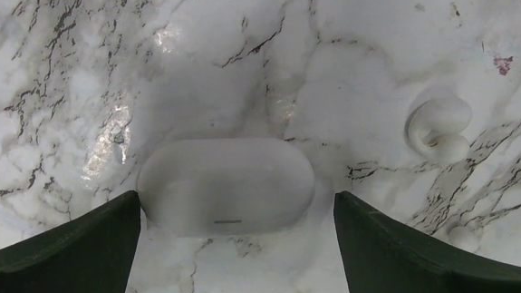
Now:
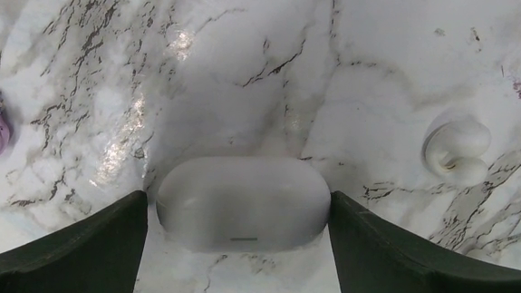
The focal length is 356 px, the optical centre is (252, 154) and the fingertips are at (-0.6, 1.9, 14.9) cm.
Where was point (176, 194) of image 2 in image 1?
[157, 179]
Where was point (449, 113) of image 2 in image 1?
[431, 90]
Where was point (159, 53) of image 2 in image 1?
[135, 33]
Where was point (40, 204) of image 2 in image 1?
[18, 193]
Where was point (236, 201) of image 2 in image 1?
[217, 183]
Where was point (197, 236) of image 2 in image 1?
[182, 221]
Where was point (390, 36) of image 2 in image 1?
[370, 12]
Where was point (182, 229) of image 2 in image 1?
[165, 214]
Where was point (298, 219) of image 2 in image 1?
[283, 200]
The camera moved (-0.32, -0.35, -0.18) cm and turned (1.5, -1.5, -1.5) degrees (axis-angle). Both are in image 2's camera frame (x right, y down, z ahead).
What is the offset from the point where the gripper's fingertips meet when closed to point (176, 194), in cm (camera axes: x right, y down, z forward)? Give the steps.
In image 1: (157, 179)
Lens distortion: small, but there's too little parallax to triangulate reliably
Estimated depth ≈ 13.0 cm
Right of the camera = (x − centre x) × depth / focal length = (176 − 252) × 13.0 / 356 = -2.8 cm
Down from the camera = (y − centre y) × depth / focal length = (194 − 154) × 13.0 / 356 = 1.5 cm
From the fingertips = (right, down, depth) − fingertips = (-2.8, 1.5, 13.0) − (-0.6, 1.9, 14.9) = (-2.2, -0.4, -1.9) cm
Between the fingers? maybe
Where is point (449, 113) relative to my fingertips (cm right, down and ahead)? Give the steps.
In image 1: (431, 90)
Lens distortion: small
Without the rotation = (431, 90) rotated by (-1.5, 1.5, 1.5) degrees = (444, 104)
Parallax in y = 104 − 113 = -9 px, too small to triangulate
Estimated depth ≈ 14.2 cm
Right of the camera ≈ 8.0 cm
Down from the camera ≈ -1.7 cm
From the fingertips = (right, down, depth) − fingertips = (8.0, -1.7, 14.2) − (-0.6, 1.9, 14.9) = (8.6, -3.6, -0.7) cm
Between the fingers? no
